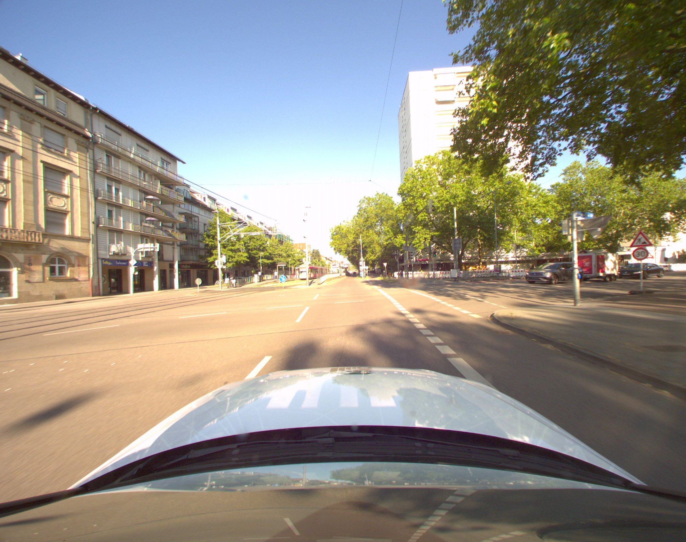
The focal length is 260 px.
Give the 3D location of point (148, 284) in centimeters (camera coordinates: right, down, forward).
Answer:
(-2854, 205, 3675)

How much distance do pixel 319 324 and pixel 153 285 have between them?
41.4m

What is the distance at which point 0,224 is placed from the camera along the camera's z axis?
18874 mm

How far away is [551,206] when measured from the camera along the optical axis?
39696 millimetres

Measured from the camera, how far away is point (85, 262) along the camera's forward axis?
2445cm

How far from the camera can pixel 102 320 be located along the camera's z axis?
8911 mm

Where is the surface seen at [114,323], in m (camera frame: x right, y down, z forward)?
(-7.27, 1.66, 8.01)

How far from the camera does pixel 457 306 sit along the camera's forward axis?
31.9 feet

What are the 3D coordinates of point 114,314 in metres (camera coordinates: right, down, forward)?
(-9.25, 1.76, 10.19)

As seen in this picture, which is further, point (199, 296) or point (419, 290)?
point (199, 296)

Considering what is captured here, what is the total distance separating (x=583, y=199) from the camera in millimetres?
41989

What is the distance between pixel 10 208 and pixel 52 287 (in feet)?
21.3

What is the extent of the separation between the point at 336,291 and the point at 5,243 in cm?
2479

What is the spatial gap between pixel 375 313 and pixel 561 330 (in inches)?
191

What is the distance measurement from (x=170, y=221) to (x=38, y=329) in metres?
34.9

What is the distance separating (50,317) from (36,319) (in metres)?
0.60

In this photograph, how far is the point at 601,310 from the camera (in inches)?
300

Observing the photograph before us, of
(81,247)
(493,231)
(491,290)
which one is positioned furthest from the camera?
(493,231)

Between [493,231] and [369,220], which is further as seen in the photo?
[369,220]

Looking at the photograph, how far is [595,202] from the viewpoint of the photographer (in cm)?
4005

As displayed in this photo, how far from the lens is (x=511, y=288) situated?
51.2 ft

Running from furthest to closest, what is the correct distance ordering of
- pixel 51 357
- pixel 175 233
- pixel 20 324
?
1. pixel 175 233
2. pixel 20 324
3. pixel 51 357

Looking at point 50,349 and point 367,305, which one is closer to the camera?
point 50,349
